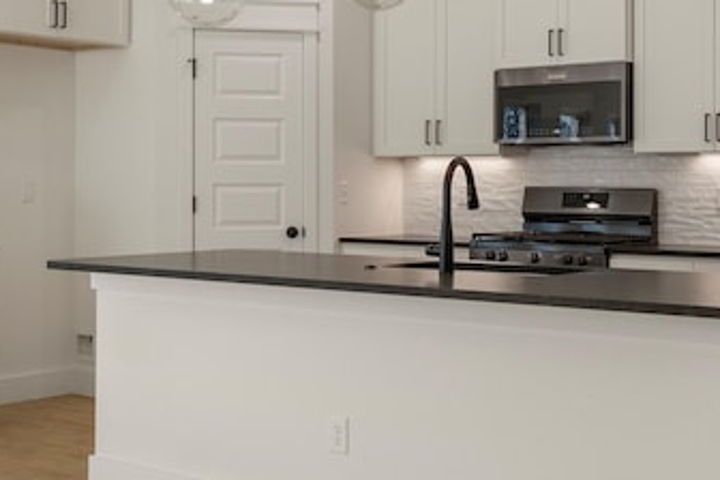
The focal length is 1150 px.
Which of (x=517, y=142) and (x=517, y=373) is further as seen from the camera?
(x=517, y=142)

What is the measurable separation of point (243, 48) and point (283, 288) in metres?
2.76

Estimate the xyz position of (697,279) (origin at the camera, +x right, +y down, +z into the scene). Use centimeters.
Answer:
(104, 12, 358)

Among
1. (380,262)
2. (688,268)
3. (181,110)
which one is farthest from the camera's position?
(181,110)

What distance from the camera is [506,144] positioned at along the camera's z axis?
6.17m

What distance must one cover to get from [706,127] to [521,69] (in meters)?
1.01

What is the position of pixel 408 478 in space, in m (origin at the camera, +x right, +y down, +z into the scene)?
(0.15, 0.76, 3.71)

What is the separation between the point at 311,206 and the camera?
6.43m

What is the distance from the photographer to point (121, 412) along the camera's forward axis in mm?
4516

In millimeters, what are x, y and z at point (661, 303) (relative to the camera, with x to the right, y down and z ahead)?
(765, 160, 2950)

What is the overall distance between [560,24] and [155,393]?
2906mm

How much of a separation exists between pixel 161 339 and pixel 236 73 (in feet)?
7.79

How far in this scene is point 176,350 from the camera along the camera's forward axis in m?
4.33

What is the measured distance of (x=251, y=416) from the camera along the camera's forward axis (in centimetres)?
411

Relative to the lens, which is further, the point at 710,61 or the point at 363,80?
the point at 363,80

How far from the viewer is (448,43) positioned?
6410mm

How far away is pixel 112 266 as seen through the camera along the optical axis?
426 centimetres

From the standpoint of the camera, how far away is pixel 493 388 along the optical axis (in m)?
3.51

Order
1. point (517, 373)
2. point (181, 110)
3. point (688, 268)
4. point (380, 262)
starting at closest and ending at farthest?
point (517, 373) → point (380, 262) → point (688, 268) → point (181, 110)

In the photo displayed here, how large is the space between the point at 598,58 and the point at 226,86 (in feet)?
6.63

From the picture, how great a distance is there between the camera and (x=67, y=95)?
686cm

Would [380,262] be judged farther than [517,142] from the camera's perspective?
No

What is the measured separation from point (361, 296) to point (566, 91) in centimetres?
257
